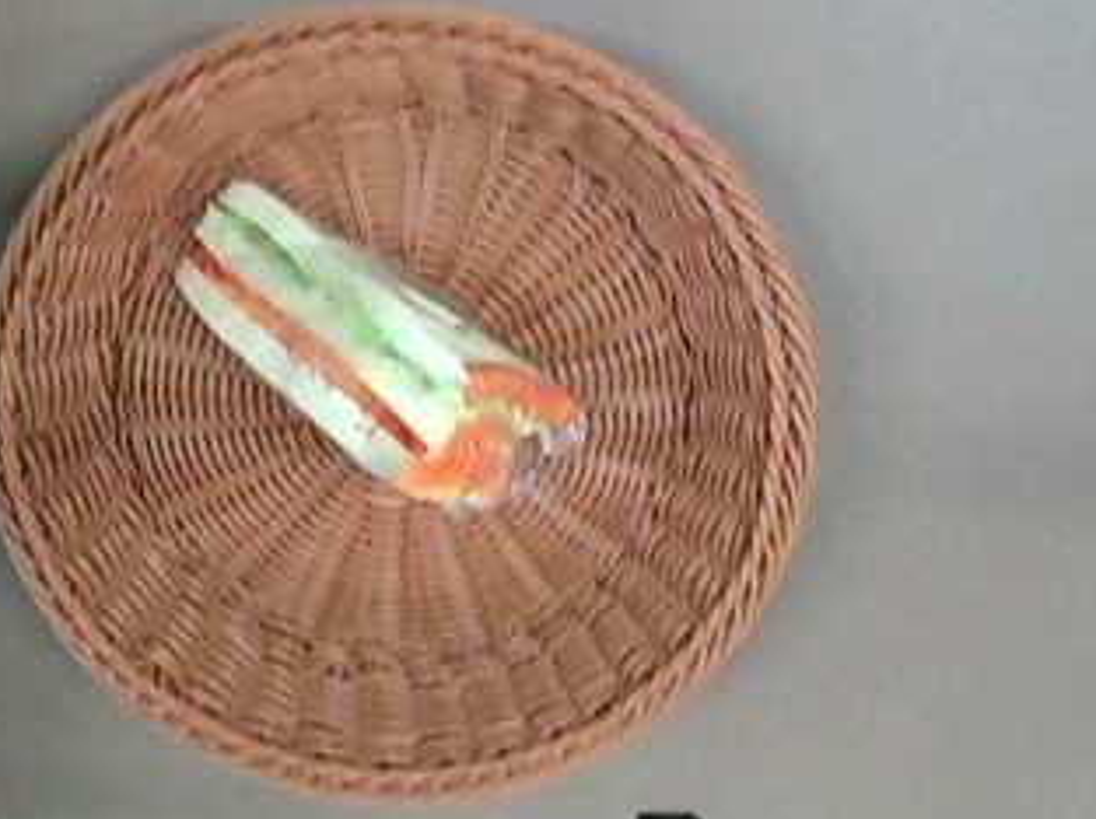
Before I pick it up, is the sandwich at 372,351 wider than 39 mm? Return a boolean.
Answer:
true
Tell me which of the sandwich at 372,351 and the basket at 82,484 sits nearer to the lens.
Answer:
sandwich
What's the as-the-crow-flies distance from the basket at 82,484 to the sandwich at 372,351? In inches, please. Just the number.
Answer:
6.0
